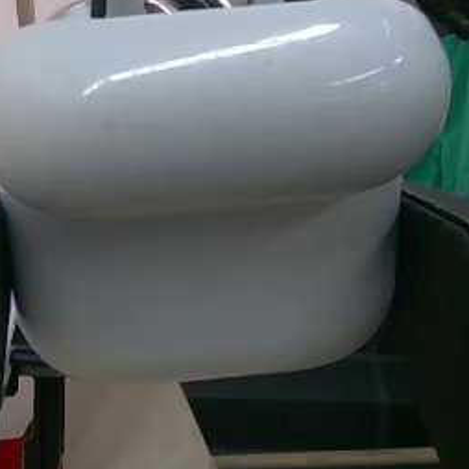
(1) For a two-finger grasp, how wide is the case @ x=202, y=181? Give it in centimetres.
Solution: Something like 4.7 cm.
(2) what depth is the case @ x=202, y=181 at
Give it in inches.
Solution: Approximately 3.0 in.
